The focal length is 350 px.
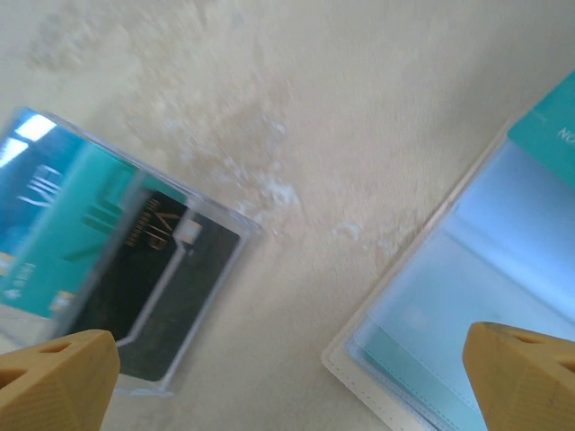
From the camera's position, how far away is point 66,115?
0.27 metres

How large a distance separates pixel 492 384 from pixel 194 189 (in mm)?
184

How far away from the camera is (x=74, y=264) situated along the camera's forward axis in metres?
0.18

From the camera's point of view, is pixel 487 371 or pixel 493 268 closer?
pixel 487 371

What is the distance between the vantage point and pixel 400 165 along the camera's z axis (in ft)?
0.62

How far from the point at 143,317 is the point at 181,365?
42 mm

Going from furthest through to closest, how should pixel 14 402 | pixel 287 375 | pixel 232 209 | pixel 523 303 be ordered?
1. pixel 232 209
2. pixel 287 375
3. pixel 523 303
4. pixel 14 402

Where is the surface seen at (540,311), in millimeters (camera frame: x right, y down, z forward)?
(112, 43, 151)

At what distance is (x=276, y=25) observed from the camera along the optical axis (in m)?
0.24

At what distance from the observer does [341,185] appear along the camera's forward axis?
0.20 m

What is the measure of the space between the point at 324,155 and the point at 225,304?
0.334ft

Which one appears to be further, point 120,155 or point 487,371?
point 120,155

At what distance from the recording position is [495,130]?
18.1 cm

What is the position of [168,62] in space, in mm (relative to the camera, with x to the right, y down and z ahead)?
(-85, -112, 257)

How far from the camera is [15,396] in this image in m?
0.06

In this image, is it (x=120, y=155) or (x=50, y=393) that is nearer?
(x=50, y=393)

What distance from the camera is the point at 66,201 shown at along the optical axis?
0.573 feet

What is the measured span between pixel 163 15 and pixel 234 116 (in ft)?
0.39

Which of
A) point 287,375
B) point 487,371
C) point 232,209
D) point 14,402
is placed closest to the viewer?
point 14,402

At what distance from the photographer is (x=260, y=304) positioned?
19.0cm

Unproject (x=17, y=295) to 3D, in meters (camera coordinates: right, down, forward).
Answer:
(-0.129, 0.040, 0.167)

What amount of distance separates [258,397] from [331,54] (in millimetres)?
204

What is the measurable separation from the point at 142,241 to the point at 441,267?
0.476 feet
